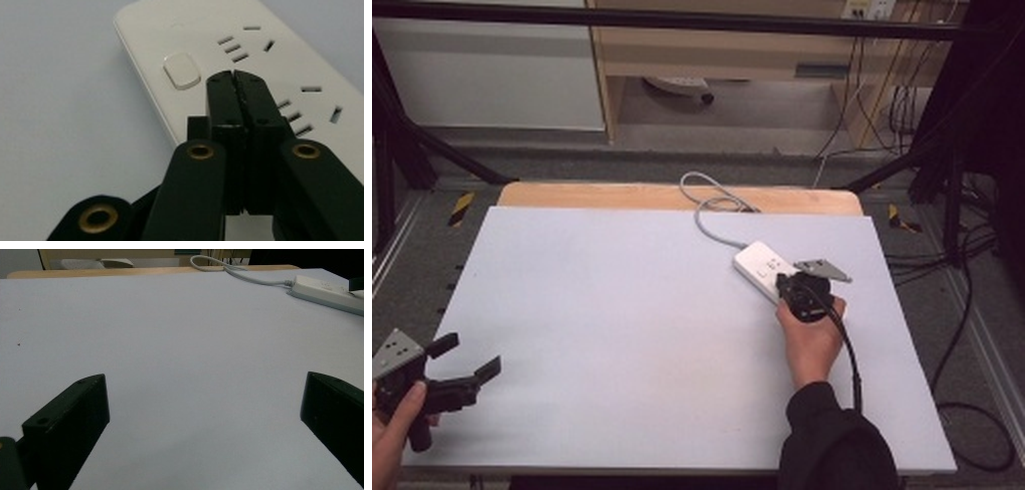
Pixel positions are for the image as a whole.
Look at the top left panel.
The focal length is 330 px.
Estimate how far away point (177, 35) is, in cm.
15.3
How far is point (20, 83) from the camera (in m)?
0.183
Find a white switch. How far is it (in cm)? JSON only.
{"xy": [182, 71], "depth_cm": 13.6}
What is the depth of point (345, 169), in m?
0.063
